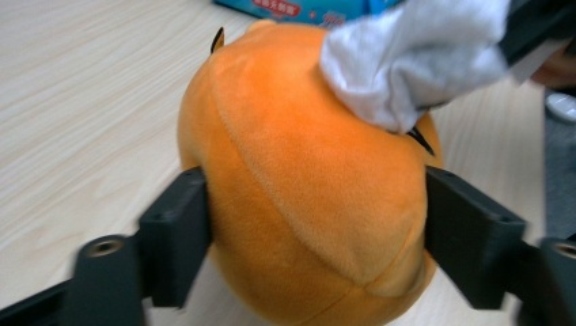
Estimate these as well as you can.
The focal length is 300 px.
> Where along the depth axis is the wipe at (415, 60), counting from the camera? Roughly is fine.
70 mm
> What depth would a depth sensor at the camera report for the spot at pixel (487, 64)? Roughly is fine.
64 mm
> Estimate the distance between the camera and the spot at pixel (281, 69). Roughly is fine.
78 mm
> what is distance of the spot at pixel (442, 201) to the camera
Roughly is fine.
79 mm
> Give me the direct distance from the wipe at (415, 60) to the spot at pixel (442, 201). Roughly is fine.
37 mm
